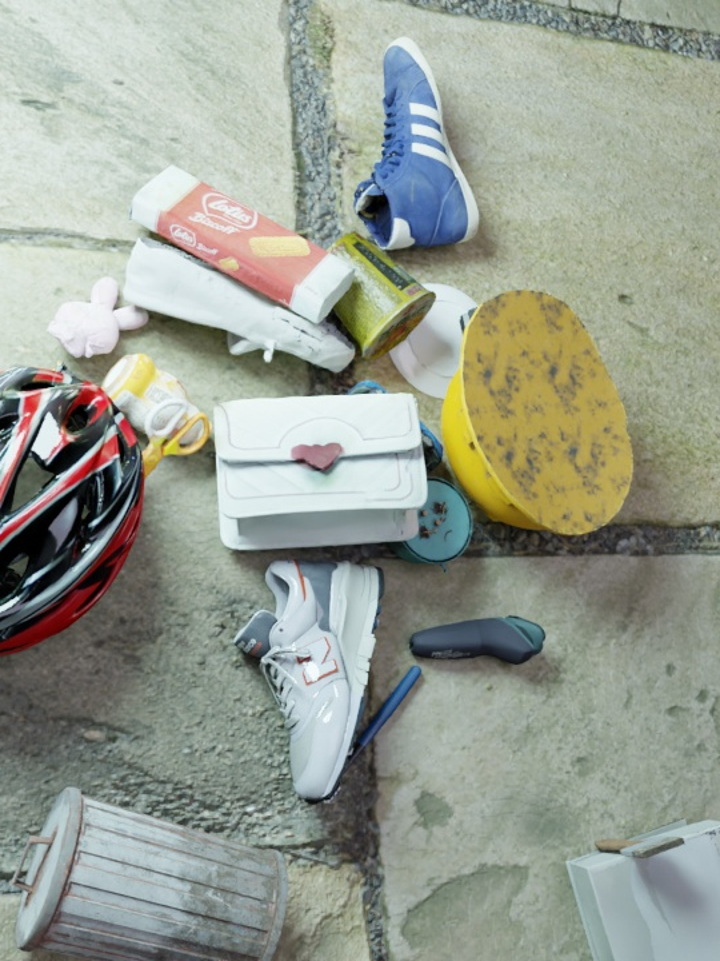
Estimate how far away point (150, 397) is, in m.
1.14
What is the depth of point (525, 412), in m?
1.20
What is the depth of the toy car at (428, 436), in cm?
126.6
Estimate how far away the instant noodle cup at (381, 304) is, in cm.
127.4
